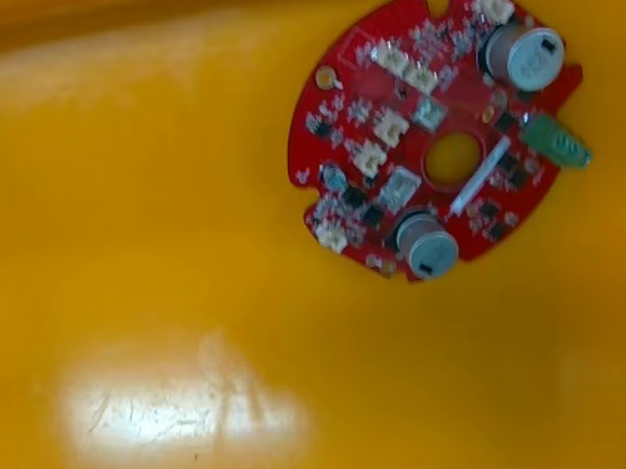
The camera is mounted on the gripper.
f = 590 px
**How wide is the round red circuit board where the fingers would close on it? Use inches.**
3.5 in.

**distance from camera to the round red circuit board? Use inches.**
7.1 in.

